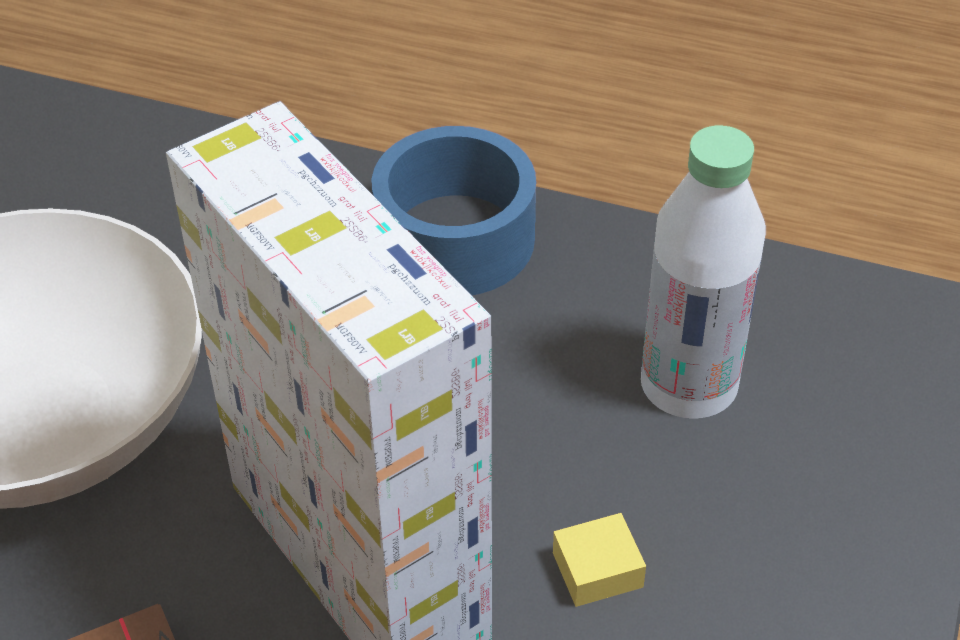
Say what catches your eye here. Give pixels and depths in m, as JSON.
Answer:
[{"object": "box", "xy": [342, 381], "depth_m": 0.607}, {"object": "bottle", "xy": [703, 279], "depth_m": 0.790}]

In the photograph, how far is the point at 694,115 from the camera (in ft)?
6.59

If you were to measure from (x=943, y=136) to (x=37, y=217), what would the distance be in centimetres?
136.9

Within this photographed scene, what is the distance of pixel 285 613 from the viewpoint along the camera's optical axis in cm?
79.0

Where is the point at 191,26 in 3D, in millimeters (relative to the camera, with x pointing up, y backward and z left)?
(390, -2136, 383)

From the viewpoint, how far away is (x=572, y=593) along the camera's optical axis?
0.79 meters

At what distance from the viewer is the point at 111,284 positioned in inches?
35.43

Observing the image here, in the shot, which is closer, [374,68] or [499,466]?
[499,466]

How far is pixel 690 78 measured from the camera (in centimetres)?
205.7

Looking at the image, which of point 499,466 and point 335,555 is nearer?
point 335,555

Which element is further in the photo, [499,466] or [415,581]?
[499,466]

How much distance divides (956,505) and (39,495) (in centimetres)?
46.2

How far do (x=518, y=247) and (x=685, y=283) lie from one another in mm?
155

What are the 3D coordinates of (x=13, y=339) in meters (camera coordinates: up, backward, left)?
(-0.011, -0.902, 0.261)

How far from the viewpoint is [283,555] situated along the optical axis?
2.666 feet

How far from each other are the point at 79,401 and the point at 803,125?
1.31 meters

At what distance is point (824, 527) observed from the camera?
82.2 cm

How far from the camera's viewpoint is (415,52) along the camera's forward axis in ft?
6.88
